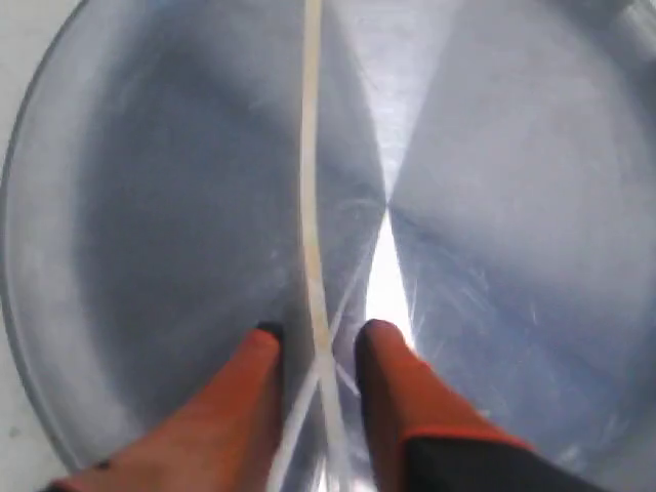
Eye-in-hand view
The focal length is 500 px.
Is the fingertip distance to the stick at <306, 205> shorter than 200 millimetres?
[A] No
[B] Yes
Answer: B
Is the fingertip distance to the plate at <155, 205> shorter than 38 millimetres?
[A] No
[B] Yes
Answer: A
